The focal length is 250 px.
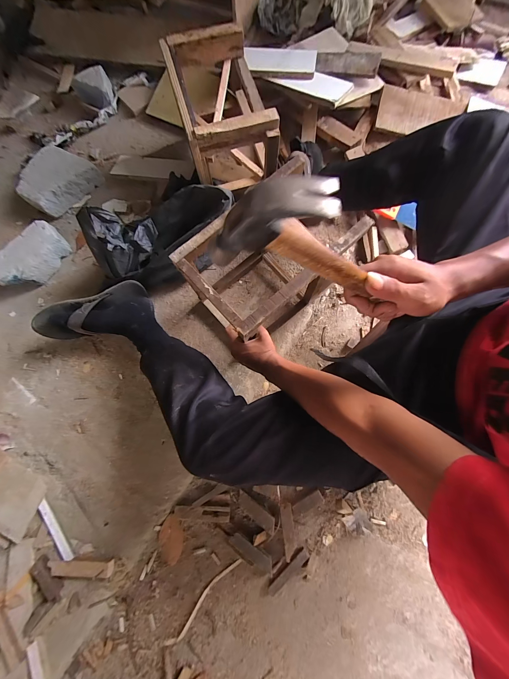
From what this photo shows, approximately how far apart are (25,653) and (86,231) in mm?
921

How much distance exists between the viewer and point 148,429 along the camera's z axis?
0.646 m

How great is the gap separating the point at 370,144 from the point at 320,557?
1.192 m

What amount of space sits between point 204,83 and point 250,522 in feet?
4.587

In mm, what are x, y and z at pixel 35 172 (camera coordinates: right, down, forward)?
(-671, -510, 771)

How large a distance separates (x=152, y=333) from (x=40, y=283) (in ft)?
1.399

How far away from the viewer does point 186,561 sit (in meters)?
0.604

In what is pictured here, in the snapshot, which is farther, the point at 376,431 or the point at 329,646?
the point at 329,646

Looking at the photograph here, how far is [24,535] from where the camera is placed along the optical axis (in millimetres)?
590

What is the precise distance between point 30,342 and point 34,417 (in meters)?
0.209

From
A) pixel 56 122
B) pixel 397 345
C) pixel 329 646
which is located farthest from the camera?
pixel 56 122

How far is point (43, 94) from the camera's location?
94.3 centimetres

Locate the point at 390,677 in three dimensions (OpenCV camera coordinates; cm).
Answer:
(29.8, 73.7, 55.0)

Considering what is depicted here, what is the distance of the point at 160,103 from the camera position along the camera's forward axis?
0.851 meters

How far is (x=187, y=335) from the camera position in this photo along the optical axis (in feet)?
2.301

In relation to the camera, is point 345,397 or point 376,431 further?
point 345,397

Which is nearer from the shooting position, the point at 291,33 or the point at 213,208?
the point at 213,208

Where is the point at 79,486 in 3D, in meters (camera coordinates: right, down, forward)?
(-0.432, 0.361, 0.621)

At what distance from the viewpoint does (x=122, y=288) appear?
66.8cm

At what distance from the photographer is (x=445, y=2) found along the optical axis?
35.96 inches

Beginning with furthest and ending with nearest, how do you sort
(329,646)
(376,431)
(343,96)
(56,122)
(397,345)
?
1. (56,122)
2. (343,96)
3. (329,646)
4. (397,345)
5. (376,431)

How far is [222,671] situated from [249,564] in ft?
0.719

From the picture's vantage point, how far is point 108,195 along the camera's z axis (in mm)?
825
